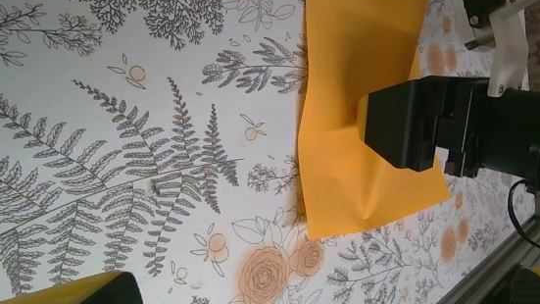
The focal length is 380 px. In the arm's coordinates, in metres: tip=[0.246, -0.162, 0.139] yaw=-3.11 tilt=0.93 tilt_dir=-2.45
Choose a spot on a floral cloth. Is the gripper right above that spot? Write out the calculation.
Floral cloth: pixel (153, 43)
Spot straight below the gripper: (128, 233)
Offset right in the picture ~ 0.009 m
Offset up in the picture ~ 0.094 m
Picture right, in the arm's axes = (cos(yaw), sin(yaw)) = (cos(-3.11), sin(-3.11)) = (-1.000, -0.032)
Picture up, in the arm's axes = (-sin(yaw), cos(yaw)) = (0.032, -1.000)
Move = offset right * picture right + offset up * picture up = 0.009 * (-1.000, -0.032) + 0.094 * (0.032, -1.000) = (-0.006, -0.094) m
Target = tip + move = (0.246, -0.162) + (-0.006, -0.094) = (0.240, -0.256) m
Length of the move = sqrt((-0.006)**2 + (-0.094)**2) = 0.094 m
Lined up (within 0.02 m)? 0.094 >= 0.02, so no
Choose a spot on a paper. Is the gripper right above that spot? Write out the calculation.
Paper: pixel (363, 33)
Spot straight below the gripper: (128, 233)
Offset right in the picture ~ 0.181 m
Offset up in the picture ~ 0.141 m
Picture right, in the arm's axes = (cos(yaw), sin(yaw)) = (cos(-3.11), sin(-3.11)) = (-1.000, -0.032)
Picture up, in the arm's axes = (-sin(yaw), cos(yaw)) = (0.032, -1.000)
Move = offset right * picture right + offset up * picture up = 0.181 * (-1.000, -0.032) + 0.141 * (0.032, -1.000) = (-0.176, -0.147) m
Target = tip + move = (0.246, -0.162) + (-0.176, -0.147) = (0.070, -0.309) m
Length of the move = sqrt((-0.176)**2 + (-0.147)**2) = 0.229 m
Lined up (within 0.02 m)? 0.229 >= 0.02, so no
